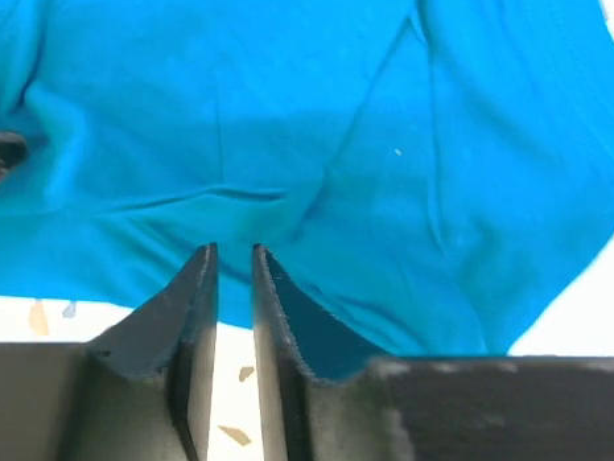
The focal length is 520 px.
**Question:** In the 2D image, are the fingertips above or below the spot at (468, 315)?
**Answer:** Above

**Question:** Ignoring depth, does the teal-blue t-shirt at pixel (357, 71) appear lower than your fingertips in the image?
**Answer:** No

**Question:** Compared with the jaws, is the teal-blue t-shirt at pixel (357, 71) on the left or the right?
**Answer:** Right

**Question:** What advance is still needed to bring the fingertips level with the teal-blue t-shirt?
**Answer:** About 7 cm

